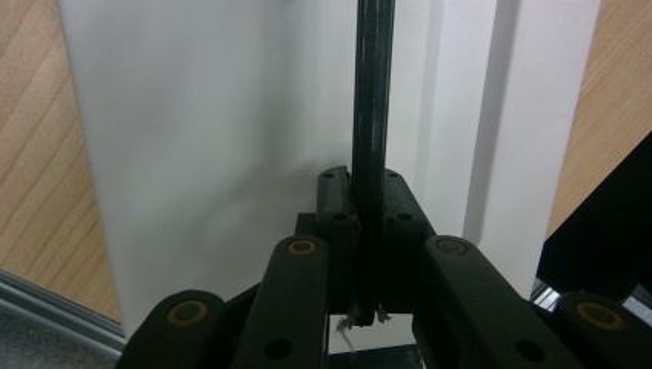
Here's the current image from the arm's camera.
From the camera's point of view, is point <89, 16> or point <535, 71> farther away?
Point <535, 71>

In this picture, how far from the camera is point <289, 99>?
0.115 m

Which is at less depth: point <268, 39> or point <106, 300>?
Point <268, 39>

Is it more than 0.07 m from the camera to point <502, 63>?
Yep

